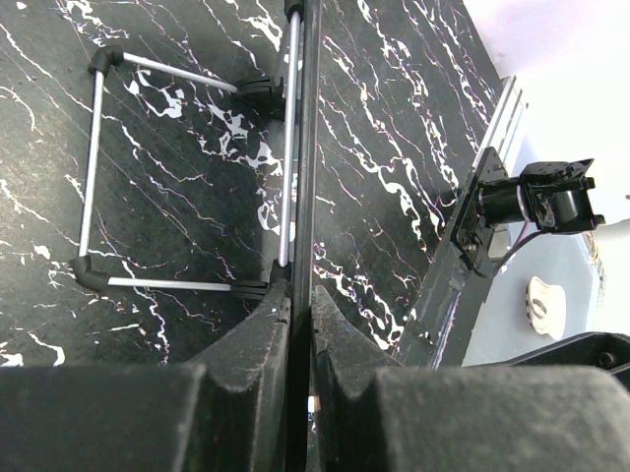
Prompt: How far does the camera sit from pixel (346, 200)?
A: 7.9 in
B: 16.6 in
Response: B

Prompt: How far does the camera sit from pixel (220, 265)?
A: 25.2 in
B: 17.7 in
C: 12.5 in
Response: C

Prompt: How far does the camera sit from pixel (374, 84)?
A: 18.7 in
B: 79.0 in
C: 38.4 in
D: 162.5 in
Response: A

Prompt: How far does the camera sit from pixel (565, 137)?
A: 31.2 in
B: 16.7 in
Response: A

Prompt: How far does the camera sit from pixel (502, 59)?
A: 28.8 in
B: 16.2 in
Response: A

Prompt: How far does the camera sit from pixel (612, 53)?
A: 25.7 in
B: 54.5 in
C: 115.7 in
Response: A

